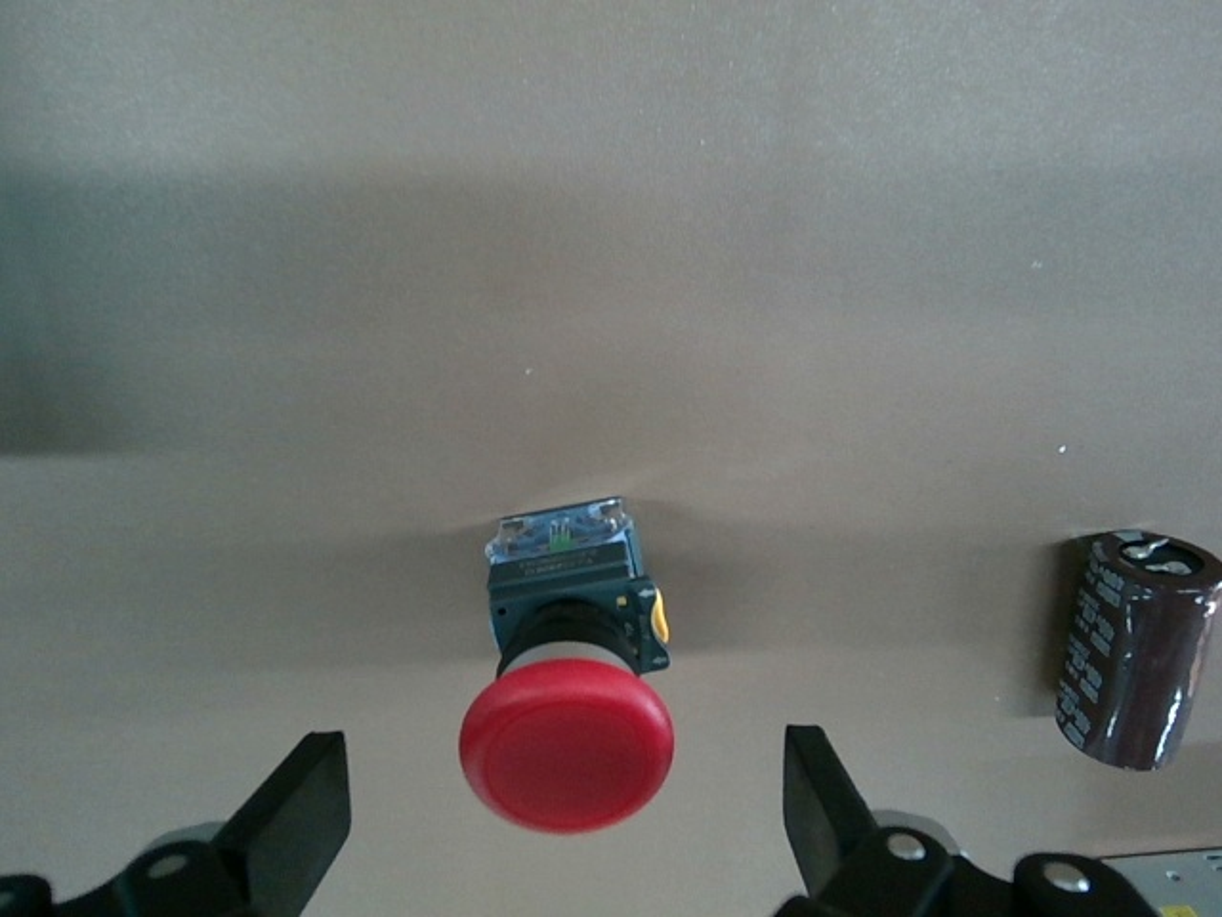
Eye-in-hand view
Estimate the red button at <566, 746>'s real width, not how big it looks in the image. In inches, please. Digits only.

1.5

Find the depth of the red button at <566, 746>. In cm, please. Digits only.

13.2

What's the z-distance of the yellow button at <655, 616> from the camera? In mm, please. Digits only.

167

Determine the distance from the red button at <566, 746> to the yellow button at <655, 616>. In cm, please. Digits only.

4.3

